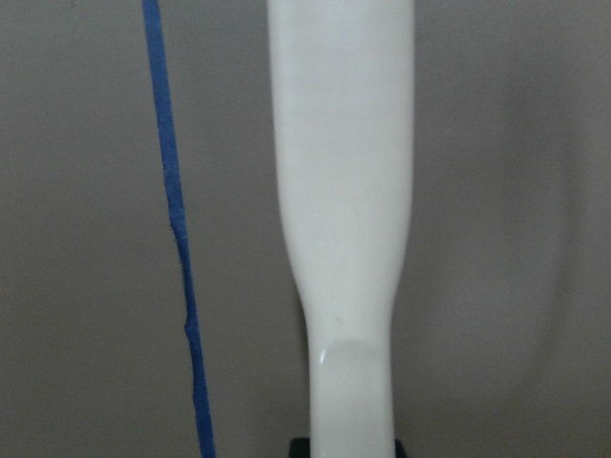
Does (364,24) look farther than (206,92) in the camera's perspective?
No

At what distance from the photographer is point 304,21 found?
0.389 feet

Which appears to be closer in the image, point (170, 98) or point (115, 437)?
point (170, 98)

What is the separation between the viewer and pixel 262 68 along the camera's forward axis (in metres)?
0.247

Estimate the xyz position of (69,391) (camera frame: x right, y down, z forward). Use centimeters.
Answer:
(-15.6, 10.8, 28.8)

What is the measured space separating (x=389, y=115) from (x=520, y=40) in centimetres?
15.9

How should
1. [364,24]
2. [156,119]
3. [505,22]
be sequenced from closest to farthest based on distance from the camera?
[364,24] < [505,22] < [156,119]

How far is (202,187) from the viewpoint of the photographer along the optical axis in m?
0.260

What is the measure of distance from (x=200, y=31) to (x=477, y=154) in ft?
0.554

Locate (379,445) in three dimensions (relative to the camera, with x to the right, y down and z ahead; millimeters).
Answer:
(21, 64, 130)

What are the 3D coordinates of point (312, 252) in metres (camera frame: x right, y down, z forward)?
(0.002, 0.007, 0.125)

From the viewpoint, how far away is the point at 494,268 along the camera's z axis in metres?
0.252

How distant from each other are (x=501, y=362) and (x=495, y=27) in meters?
0.187

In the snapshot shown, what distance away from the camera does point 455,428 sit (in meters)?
0.267

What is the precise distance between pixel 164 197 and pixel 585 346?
0.260 meters

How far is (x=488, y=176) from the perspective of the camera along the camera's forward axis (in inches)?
9.62

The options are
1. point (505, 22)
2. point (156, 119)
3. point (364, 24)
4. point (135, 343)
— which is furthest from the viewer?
point (135, 343)

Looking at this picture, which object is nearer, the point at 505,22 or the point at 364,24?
the point at 364,24

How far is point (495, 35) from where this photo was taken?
0.233 meters

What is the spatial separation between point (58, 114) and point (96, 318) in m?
0.126

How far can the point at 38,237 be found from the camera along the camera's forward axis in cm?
27.4

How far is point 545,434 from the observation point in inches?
10.34

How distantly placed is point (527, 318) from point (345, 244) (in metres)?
0.182
